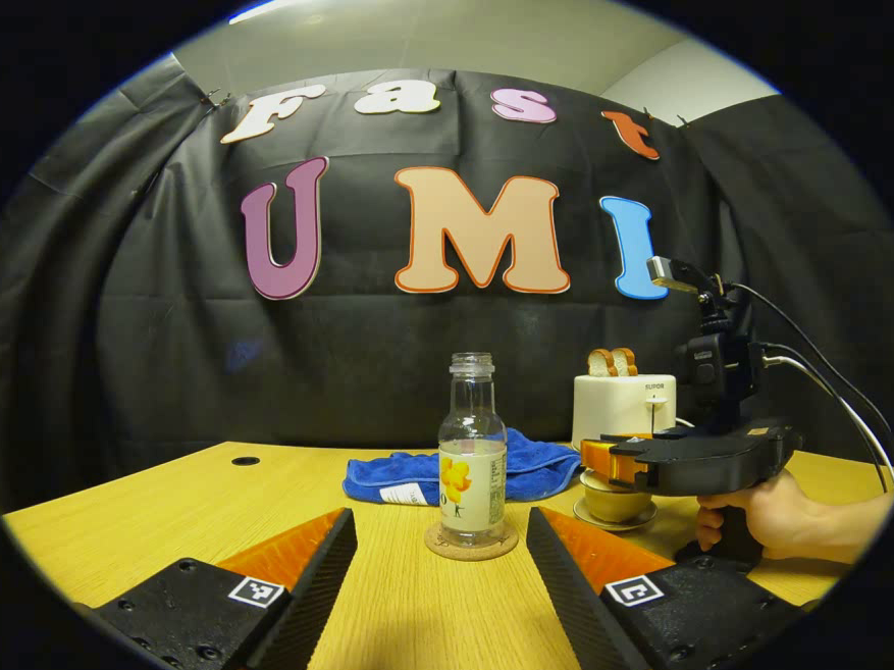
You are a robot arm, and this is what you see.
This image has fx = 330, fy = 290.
Report the point-to-point distance between the coaster @ (454, 552) and the blue towel @ (395, 477). Report lengths in cm. Return JSON. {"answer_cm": 18.0}
Compared to 9.7 cm, is the bottle wider? Return JSON. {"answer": false}
camera to the bottle distance pls
Report lengths in cm. Return JSON. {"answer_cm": 25.6}
